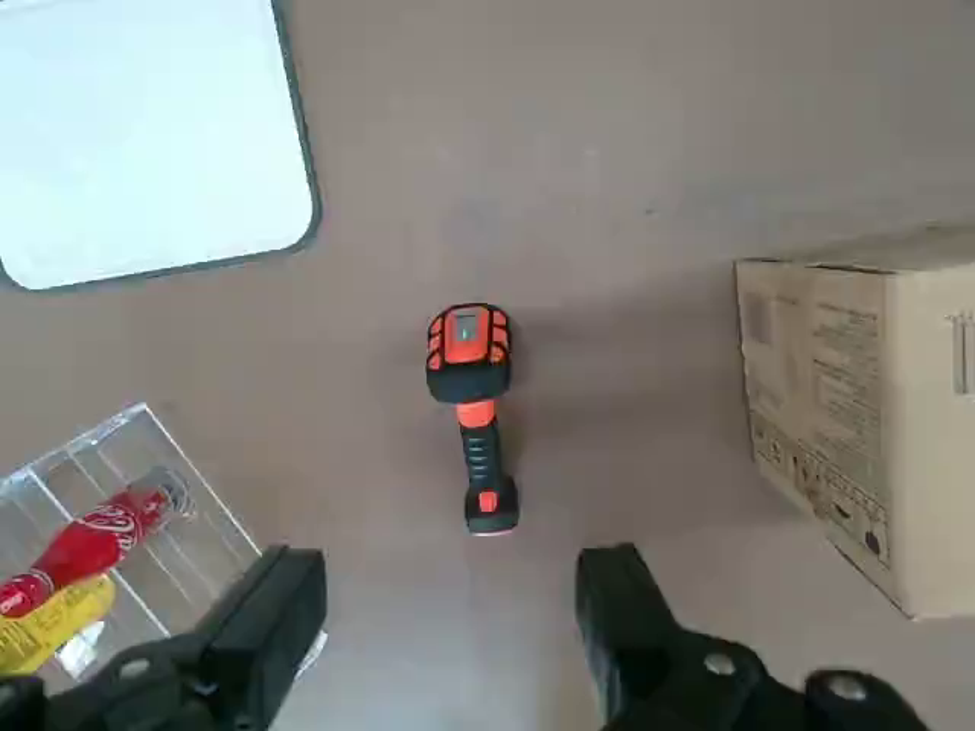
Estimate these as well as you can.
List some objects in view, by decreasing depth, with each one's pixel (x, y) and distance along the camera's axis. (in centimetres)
clear plastic container: [166, 584]; 60.9 cm
red coca-cola bottle: [98, 541]; 47.4 cm
orange black handheld tool: [468, 360]; 46.5 cm
yellow bottle: [26, 643]; 45.9 cm
cardboard box: [859, 355]; 33.6 cm

